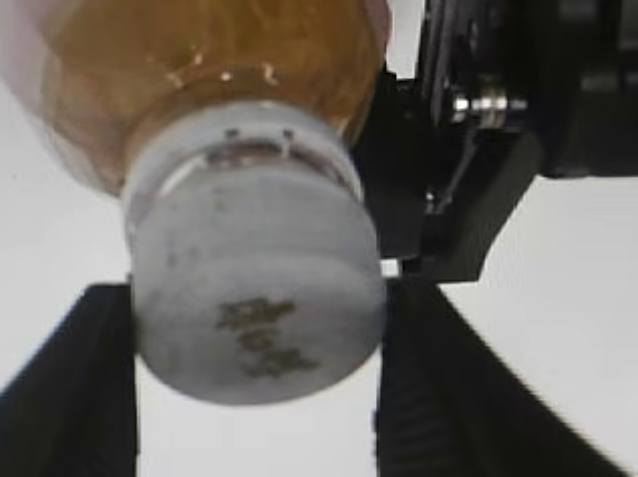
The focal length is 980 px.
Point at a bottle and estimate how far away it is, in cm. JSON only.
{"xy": [194, 9], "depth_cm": 13.2}
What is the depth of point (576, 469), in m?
0.079
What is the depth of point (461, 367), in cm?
9.5
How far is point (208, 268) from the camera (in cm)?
10.2
